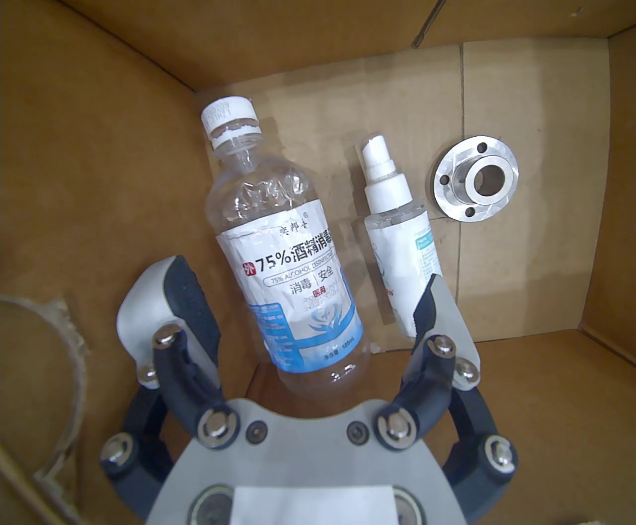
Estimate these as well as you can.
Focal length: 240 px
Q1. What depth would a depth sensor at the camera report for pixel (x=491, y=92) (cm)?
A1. 14.8 cm

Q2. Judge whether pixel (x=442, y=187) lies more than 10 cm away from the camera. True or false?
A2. true

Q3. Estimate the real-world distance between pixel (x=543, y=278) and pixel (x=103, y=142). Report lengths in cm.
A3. 29.7 cm

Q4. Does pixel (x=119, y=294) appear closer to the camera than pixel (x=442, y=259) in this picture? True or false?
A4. true

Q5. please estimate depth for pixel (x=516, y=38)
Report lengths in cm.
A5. 13.5 cm

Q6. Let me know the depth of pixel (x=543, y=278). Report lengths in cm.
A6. 18.1 cm

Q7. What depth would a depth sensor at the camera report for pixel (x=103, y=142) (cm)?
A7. 9.5 cm

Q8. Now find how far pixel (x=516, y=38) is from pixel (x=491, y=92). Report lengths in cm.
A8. 3.9 cm

